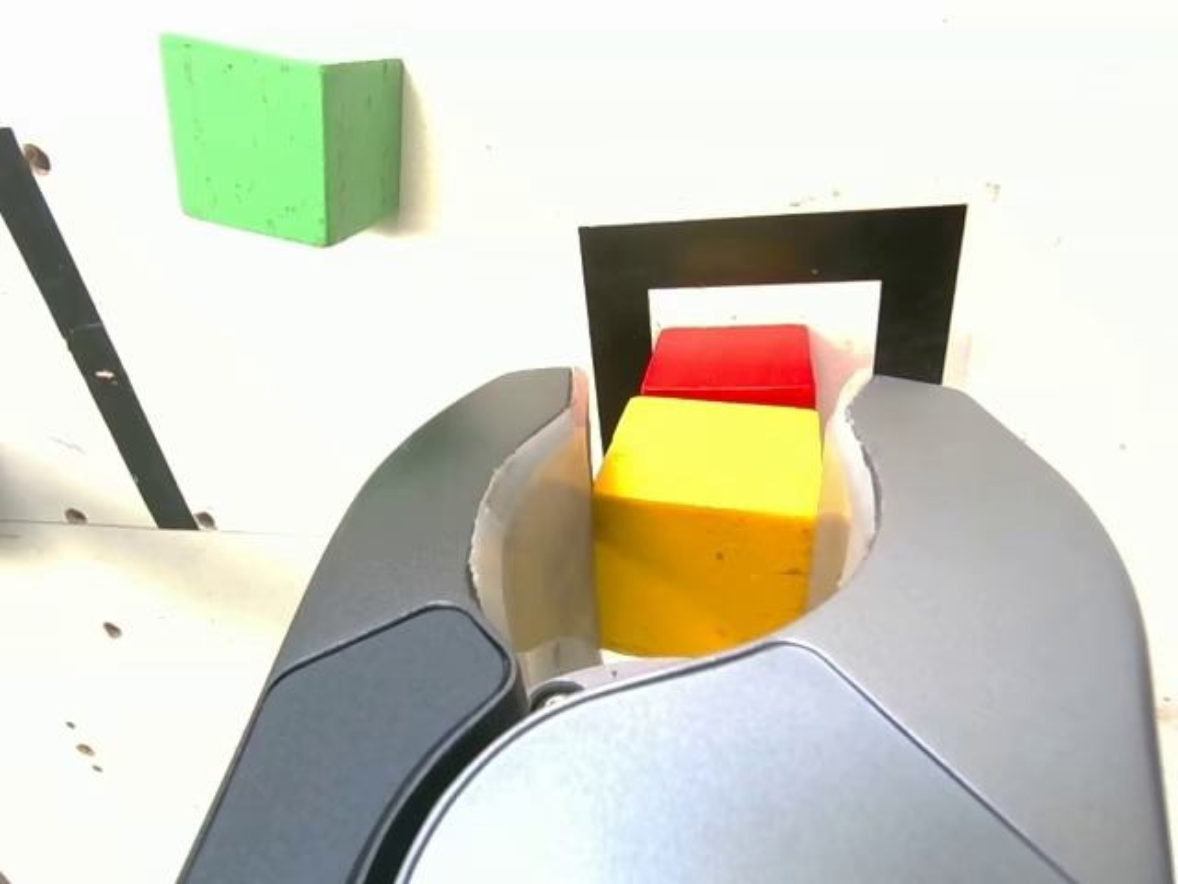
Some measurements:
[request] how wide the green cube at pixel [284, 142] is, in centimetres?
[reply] Somewhere near 5.3 cm.
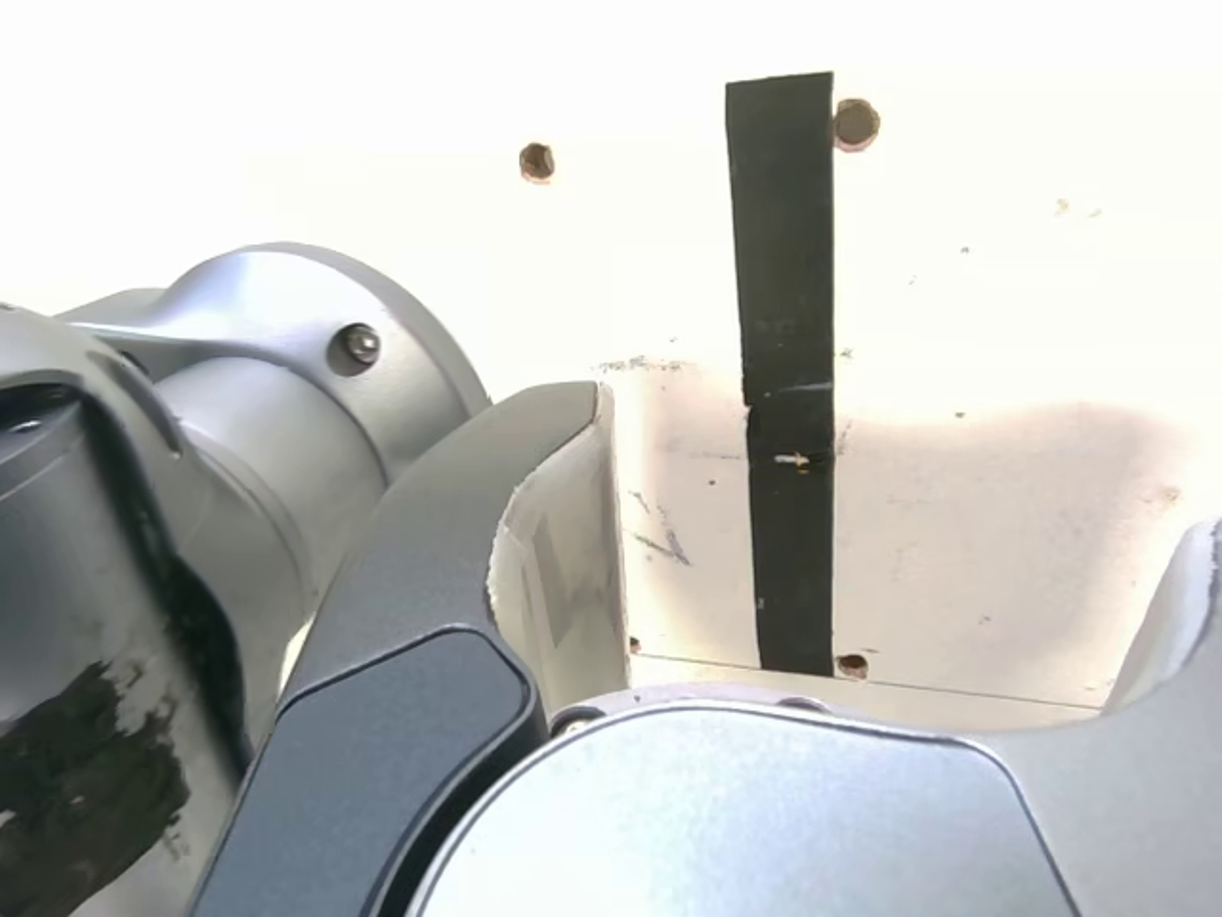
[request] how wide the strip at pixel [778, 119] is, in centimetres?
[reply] Somewhere near 1.9 cm.
